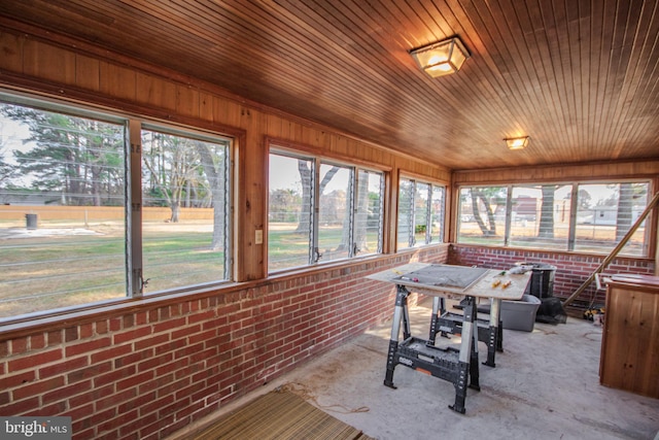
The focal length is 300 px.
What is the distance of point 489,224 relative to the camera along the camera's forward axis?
6.24 metres

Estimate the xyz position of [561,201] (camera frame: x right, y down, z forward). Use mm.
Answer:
(4218, -337, 5488)

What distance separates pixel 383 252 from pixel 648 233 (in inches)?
168

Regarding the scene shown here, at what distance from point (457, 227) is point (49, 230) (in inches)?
258

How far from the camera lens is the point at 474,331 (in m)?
2.87

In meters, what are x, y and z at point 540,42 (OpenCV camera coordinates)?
(1.17, -0.99, 1.68)

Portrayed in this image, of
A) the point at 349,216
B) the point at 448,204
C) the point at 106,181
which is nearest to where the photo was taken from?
the point at 106,181

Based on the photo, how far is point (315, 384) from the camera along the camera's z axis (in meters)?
2.80

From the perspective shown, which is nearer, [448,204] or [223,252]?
[223,252]

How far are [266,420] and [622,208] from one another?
6212 mm

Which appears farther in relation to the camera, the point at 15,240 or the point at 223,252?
the point at 223,252

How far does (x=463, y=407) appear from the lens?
2451 millimetres

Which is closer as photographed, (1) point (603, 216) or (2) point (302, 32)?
(2) point (302, 32)

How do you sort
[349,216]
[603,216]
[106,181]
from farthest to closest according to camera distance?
1. [603,216]
2. [349,216]
3. [106,181]

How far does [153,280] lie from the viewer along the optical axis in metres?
2.17

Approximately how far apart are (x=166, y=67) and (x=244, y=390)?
2599mm

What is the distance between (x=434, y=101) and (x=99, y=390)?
317 cm

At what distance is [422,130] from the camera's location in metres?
3.48

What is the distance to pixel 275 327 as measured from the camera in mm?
2867

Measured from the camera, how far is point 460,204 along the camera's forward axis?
21.6ft

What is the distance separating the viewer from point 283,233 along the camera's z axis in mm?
3111

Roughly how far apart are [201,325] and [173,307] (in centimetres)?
27

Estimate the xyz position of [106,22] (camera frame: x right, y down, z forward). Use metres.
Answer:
(-1.13, -1.00, 1.53)
